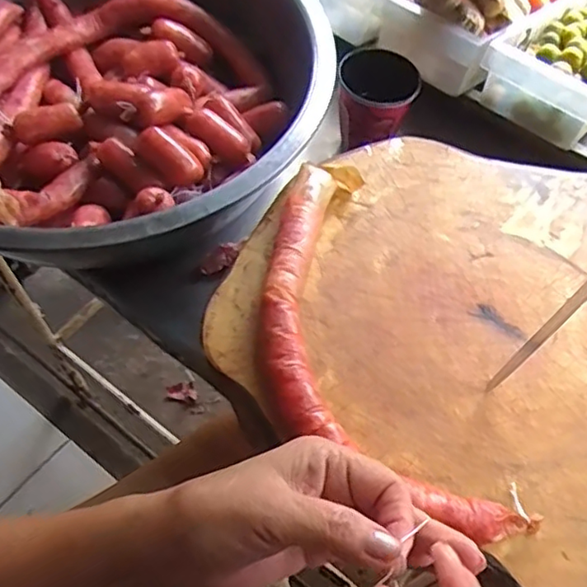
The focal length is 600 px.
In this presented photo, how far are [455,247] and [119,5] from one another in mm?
466

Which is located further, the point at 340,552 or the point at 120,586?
the point at 120,586

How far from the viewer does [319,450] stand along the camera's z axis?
0.935ft

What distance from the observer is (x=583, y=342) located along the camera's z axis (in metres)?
0.462

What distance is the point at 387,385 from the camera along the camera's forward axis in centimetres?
43.3

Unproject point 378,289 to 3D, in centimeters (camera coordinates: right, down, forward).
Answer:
(6.9, -0.1, 48.1)

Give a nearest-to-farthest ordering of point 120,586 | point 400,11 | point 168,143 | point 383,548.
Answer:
point 383,548 < point 120,586 < point 168,143 < point 400,11

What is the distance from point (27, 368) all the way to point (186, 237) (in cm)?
84.1

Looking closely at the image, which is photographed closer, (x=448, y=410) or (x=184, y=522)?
(x=184, y=522)

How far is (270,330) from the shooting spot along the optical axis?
42.1 centimetres

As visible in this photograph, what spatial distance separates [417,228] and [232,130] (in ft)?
0.678

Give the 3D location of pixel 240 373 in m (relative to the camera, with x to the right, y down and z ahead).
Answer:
(-0.039, 0.059, 0.434)

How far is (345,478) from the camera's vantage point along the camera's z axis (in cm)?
28.2

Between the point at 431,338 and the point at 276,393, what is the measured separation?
13.4 centimetres

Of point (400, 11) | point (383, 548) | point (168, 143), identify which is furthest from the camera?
point (400, 11)

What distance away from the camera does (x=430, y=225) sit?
20.43 inches

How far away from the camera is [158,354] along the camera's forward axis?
1.344 meters

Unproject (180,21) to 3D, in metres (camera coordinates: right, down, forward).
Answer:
(-0.125, -0.300, 0.694)

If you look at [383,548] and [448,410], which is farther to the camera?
[448,410]

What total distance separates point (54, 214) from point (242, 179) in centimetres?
18.3

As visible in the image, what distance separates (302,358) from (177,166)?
24.1cm

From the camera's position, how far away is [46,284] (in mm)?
1434

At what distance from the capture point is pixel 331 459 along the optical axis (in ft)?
0.933
